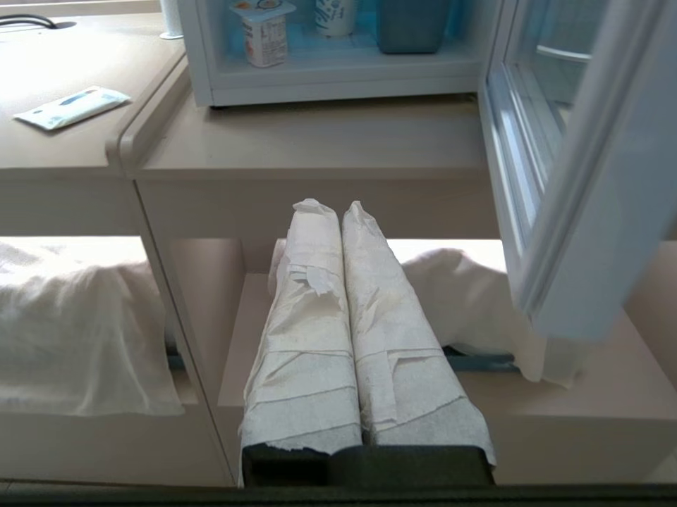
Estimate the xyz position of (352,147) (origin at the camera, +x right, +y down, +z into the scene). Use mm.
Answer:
(15, -116, 507)

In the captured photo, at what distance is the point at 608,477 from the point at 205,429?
2.687 feet

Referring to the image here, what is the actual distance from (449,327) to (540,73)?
451mm

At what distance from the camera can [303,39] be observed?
0.613 meters

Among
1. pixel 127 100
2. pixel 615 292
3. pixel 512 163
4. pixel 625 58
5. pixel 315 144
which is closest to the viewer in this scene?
pixel 625 58

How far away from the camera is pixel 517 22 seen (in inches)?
18.12

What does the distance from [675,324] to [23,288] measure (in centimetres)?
116.8

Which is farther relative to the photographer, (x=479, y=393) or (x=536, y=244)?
(x=479, y=393)

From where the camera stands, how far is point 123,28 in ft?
2.945

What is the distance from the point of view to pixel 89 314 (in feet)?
2.540

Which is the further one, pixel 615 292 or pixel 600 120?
pixel 615 292

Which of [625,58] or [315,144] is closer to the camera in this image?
[625,58]

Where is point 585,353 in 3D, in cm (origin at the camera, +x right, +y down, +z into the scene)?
(42.8, 17.5, 83.4)

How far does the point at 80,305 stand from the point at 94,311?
2.7 cm

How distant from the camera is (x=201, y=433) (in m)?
0.871

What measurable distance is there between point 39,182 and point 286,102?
30.3 centimetres

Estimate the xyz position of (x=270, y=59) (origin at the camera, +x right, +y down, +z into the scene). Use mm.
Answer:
(-82, -232, 544)

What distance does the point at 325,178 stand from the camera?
48.7cm

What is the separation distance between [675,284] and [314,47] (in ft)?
2.479

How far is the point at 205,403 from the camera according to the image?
805 millimetres

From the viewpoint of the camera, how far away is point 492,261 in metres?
0.732

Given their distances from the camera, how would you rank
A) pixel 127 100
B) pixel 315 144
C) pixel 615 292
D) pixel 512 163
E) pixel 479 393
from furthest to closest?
pixel 479 393
pixel 127 100
pixel 315 144
pixel 512 163
pixel 615 292

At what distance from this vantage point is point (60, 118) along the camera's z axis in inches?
21.67
